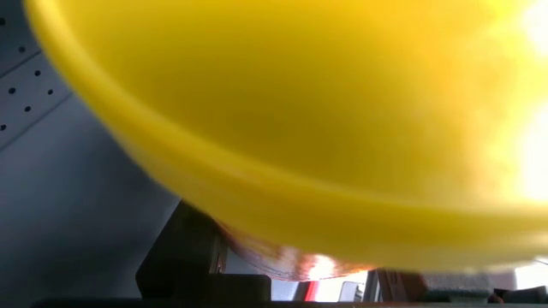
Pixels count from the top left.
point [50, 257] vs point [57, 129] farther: Point [57, 129]
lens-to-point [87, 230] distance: 22.8 cm
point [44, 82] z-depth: 25.7 cm
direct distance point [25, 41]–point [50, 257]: 17.3 cm
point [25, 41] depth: 22.8 cm
